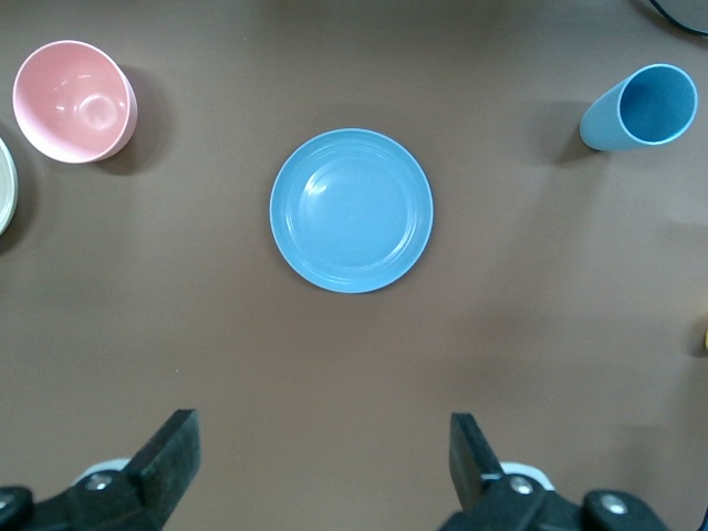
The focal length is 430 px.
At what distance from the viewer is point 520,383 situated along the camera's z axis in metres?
0.564

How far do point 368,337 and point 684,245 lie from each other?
0.421 meters

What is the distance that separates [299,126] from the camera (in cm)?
53.8

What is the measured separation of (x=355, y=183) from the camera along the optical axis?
53.8 cm

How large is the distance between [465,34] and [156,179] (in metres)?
0.428

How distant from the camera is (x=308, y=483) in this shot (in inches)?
23.00

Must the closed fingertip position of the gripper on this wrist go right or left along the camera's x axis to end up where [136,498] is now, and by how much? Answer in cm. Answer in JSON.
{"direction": "left", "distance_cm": 4.4}

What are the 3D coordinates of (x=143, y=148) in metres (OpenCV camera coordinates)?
(-0.273, -0.152, 0.544)

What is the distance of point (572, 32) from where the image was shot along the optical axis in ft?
1.705

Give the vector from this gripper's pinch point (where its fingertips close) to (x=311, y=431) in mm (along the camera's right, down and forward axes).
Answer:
(-51, 163, 413)

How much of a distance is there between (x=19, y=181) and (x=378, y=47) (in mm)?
493

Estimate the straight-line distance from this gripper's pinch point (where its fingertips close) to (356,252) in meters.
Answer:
0.390

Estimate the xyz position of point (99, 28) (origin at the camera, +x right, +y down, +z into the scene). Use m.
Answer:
(-0.323, -0.300, 0.531)

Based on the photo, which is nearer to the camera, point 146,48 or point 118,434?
point 146,48

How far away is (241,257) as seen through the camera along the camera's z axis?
55.5 centimetres

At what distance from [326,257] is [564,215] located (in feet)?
1.007

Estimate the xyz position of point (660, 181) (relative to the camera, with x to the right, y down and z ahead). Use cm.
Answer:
(38.4, -10.8, 53.5)

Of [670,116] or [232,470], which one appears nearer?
[670,116]

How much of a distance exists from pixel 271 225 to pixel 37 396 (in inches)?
16.00

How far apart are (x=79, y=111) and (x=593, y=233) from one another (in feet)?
2.189

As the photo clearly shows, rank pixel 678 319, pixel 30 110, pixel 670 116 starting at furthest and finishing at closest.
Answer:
1. pixel 678 319
2. pixel 30 110
3. pixel 670 116

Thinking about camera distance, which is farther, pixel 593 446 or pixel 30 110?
pixel 593 446

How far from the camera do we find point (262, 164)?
1.782ft

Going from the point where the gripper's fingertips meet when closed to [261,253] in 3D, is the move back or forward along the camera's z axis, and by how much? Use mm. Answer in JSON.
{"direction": "forward", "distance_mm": 390}

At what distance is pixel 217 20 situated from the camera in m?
0.527

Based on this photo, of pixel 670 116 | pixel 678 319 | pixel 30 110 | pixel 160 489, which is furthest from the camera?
pixel 678 319

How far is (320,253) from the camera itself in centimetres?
54.7
